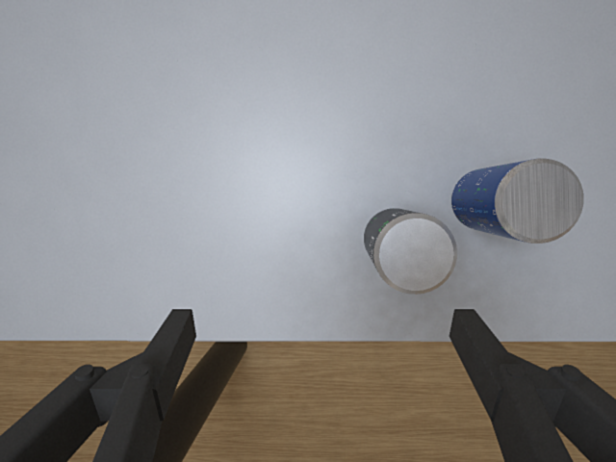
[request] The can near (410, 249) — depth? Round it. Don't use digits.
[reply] thirty centimetres
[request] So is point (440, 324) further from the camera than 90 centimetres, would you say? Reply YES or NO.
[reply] NO
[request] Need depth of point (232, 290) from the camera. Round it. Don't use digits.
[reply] forty-four centimetres
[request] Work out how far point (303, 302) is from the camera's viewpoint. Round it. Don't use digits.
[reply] forty-four centimetres
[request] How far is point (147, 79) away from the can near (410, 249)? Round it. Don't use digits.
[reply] thirty-four centimetres
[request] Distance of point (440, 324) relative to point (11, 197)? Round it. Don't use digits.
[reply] fifty-two centimetres
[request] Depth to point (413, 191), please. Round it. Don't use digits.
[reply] forty-two centimetres
